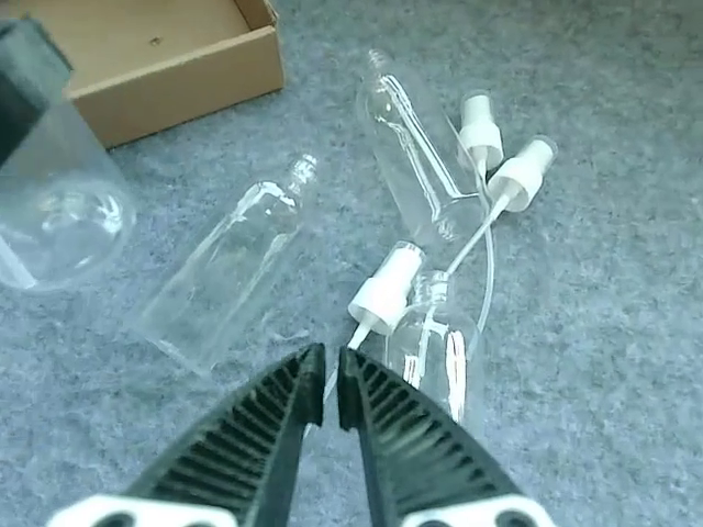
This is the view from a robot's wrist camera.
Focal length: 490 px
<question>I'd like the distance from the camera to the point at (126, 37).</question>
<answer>Approximately 0.303 meters.</answer>
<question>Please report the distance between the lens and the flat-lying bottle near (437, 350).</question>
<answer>Somewhere near 0.226 meters.</answer>
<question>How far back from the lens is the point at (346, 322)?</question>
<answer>Close to 0.232 meters.</answer>
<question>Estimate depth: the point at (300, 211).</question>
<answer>Looks like 0.256 meters.</answer>
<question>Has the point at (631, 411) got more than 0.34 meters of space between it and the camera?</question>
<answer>No.</answer>
